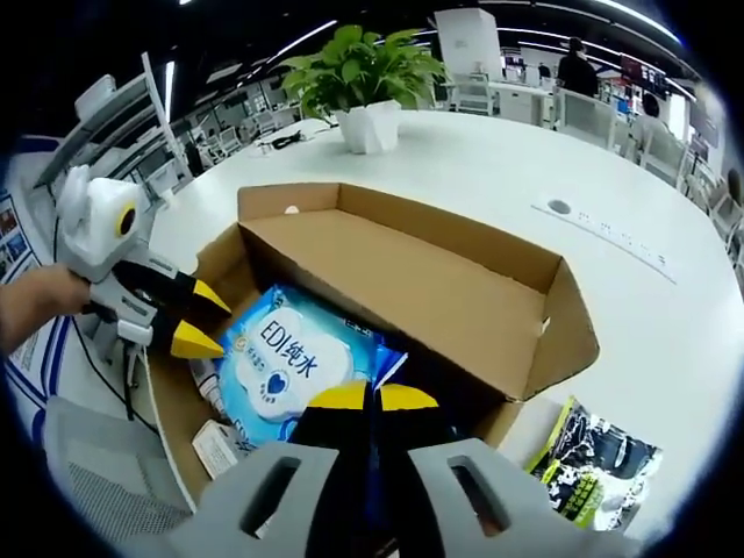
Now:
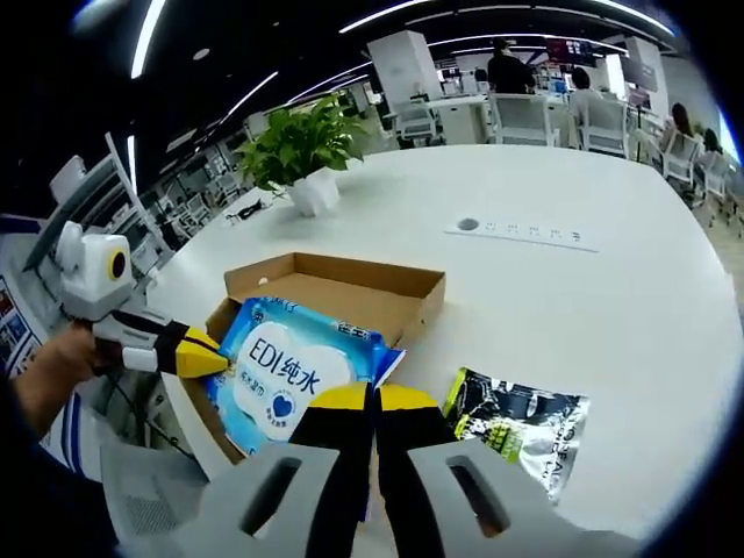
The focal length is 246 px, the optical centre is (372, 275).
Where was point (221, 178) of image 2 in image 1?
[259, 115]
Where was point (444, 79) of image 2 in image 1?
[506, 66]
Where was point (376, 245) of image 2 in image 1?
[447, 199]
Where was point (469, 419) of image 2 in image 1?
[559, 465]
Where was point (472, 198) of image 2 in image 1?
[558, 180]
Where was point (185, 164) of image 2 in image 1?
[224, 98]
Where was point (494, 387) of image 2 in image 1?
[592, 426]
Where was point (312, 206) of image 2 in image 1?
[364, 143]
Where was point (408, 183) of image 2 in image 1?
[481, 144]
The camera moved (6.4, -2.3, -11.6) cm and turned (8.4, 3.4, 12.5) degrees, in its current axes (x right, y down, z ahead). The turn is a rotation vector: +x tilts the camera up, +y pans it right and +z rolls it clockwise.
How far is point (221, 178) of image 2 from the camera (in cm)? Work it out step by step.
Same point in image 1: (259, 115)
Lens distortion: too large to triangulate
Depth by eye ≈ 506.6 cm
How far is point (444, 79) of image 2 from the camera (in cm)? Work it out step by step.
Same point in image 1: (506, 66)
Lens distortion: too large to triangulate
Depth by eye ≈ 404.9 cm
